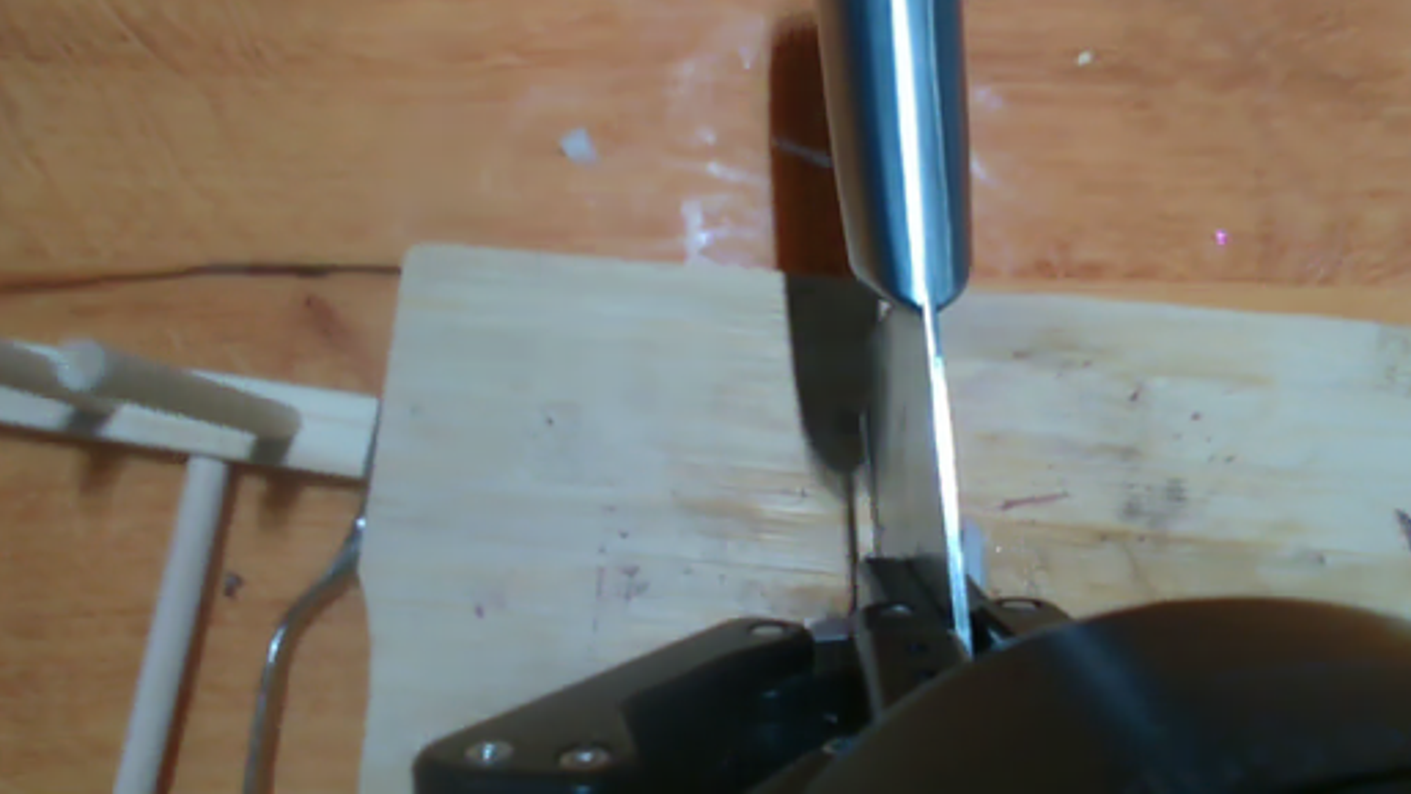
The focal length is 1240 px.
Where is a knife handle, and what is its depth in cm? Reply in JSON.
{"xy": [918, 50], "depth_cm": 18.2}
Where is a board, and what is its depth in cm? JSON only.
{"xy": [1206, 446], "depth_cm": 28.9}
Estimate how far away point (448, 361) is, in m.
0.29
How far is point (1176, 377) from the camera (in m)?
0.29
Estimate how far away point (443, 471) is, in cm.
29.0
